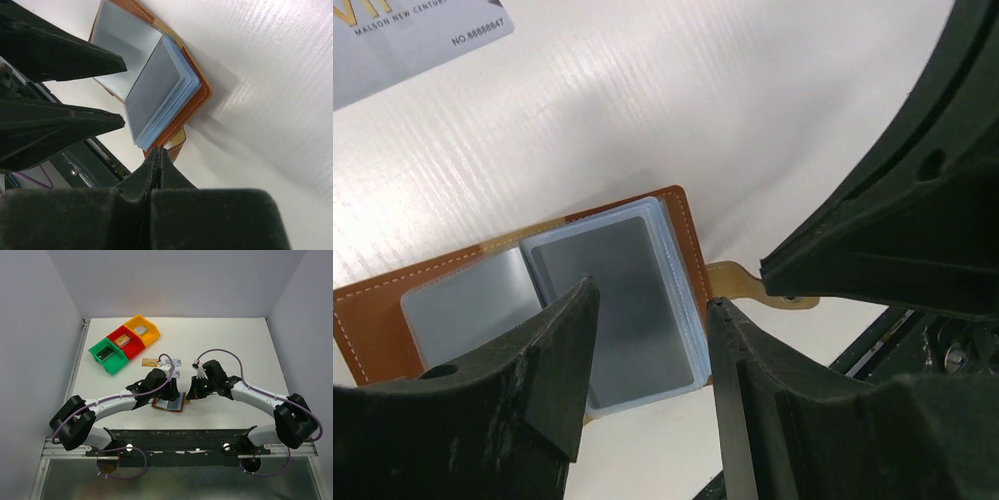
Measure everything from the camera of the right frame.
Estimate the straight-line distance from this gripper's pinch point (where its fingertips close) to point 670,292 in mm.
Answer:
36

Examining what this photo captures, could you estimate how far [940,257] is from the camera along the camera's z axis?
131mm

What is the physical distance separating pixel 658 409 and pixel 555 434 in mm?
142

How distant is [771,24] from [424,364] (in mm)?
262

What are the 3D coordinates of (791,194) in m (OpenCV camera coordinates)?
(0.079, -0.039, 0.263)

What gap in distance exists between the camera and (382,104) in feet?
0.544

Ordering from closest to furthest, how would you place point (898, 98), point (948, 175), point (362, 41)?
1. point (948, 175)
2. point (362, 41)
3. point (898, 98)

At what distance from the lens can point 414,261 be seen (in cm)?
17.4

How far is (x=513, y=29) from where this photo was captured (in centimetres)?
18.6

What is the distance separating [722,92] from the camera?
236 mm

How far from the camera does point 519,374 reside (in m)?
0.080

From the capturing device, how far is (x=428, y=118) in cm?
17.3

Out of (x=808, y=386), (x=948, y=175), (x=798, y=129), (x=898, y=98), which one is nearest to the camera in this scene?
(x=808, y=386)

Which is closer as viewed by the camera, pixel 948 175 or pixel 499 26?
pixel 948 175

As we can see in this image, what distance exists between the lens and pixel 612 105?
20.8 cm

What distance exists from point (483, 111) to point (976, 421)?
20.1 cm

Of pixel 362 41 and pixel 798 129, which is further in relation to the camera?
pixel 798 129

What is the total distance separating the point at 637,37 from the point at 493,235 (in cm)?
12.5

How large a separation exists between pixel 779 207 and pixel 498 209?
16.6 cm

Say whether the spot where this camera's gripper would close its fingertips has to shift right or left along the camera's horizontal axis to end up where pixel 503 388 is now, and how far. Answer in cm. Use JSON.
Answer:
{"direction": "left", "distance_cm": 2.2}

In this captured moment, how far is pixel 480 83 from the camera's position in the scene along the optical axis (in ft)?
0.594

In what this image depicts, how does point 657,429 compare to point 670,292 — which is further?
point 657,429

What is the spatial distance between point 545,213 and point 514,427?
139 millimetres

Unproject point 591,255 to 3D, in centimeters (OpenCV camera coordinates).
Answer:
(-3.5, 0.0, 18.3)

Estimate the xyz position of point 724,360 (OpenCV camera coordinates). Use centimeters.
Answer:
(1.5, 2.7, 10.6)

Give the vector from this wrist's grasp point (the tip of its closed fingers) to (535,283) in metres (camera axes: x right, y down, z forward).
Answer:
(-0.054, -0.006, 0.037)

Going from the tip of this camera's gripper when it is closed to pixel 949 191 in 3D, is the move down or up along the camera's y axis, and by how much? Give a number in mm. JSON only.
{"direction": "up", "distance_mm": 36}
